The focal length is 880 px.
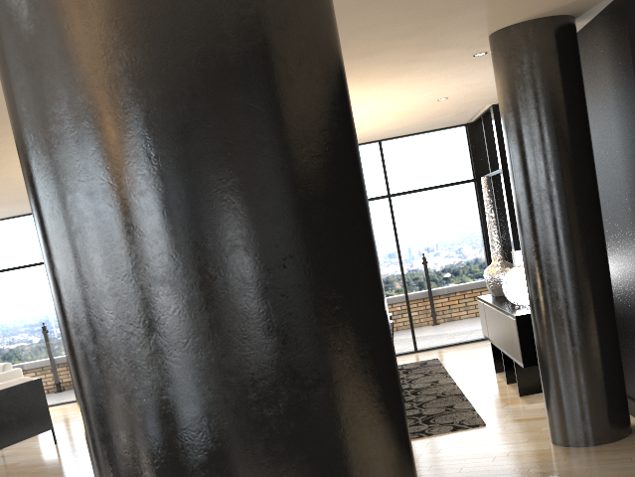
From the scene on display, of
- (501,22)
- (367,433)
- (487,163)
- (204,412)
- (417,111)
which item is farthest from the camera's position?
(487,163)

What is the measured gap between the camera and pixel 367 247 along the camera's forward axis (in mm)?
2385

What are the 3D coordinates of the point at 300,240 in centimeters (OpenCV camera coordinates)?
(-4, 1, 221)

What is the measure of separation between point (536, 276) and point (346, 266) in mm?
3687

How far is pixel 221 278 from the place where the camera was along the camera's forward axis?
212cm

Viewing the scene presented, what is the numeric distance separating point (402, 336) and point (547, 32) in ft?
20.5

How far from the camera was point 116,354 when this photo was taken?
2.12 meters

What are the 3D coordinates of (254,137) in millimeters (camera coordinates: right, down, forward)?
(-149, -237, 2175)

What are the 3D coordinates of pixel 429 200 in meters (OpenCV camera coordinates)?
(1.43, -0.48, 11.27)

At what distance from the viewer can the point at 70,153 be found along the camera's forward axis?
83.7 inches

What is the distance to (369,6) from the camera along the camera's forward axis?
4568 millimetres

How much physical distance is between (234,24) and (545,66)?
12.5 ft

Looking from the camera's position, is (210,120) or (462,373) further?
(462,373)

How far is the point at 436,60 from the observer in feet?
21.0

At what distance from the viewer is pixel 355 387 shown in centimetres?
226

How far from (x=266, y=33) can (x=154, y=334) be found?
2.54 feet

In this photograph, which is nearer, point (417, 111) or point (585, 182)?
point (585, 182)

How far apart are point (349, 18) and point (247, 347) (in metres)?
2.97

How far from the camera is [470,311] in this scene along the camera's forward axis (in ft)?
36.9

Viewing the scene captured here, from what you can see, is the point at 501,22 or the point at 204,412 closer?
the point at 204,412

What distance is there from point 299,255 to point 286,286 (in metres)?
0.09

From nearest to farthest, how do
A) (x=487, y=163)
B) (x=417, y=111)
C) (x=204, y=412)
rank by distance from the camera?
(x=204, y=412) < (x=417, y=111) < (x=487, y=163)

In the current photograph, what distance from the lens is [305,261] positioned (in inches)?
87.0
